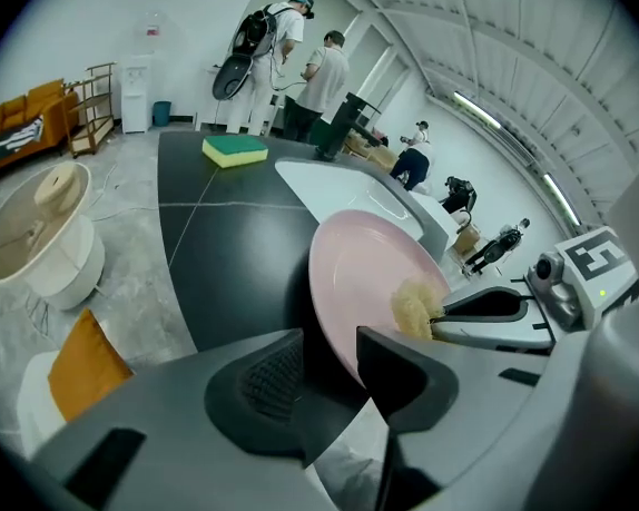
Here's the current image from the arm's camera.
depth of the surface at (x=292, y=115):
157.1 centimetres
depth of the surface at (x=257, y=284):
14.2 centimetres
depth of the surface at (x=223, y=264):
13.7 centimetres
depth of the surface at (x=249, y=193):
20.2 centimetres
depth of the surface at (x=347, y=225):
21.7 centimetres
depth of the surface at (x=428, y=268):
23.0 centimetres
